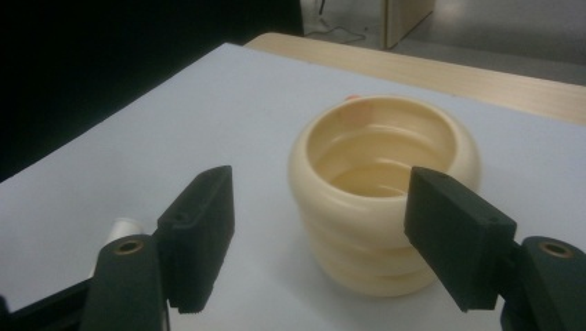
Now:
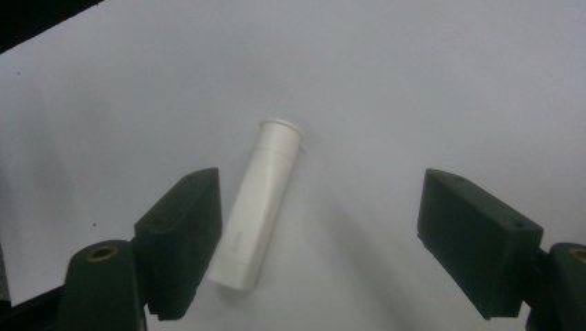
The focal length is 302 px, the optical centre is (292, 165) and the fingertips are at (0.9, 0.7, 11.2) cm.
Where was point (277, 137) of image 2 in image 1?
[121, 229]
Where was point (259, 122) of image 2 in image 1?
[111, 221]
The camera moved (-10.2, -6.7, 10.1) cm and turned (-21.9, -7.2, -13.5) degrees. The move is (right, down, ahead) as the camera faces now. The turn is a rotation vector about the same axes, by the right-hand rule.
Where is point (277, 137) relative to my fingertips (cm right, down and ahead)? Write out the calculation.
Match in image 1: (121, 229)
Lens distortion: small
Corrected for the turn = (121, 229) rotated by (21.9, 7.2, 13.5) degrees = (169, 77)
Disparity in x = 169 - 277 = -108 px
Pixels from centre = 169 - 292 = -123 px
Depth = (focal length · move right - pixels from centre · move ahead) / disparity = (302 · (-10.2) - (-123) · 10.1) / (-108) = (-3080.4 - (-1242.3)) / (-108) = -1838.1 / (-108) = 17.0 cm
Right of the camera = (x - centre x) · depth / focal length = (277 - 292) · 17.0 / 302 = -0.8 cm
Down from the camera = (y - centre y) · depth / focal length = (137 - 165) · 17.0 / 302 = -1.6 cm
From the fingertips = (right, down, depth) - fingertips = (-0.8, -1.6, 17.0) - (0.9, 0.7, 11.2) = (-1.7, -2.3, 5.8) cm
Between the fingers? no
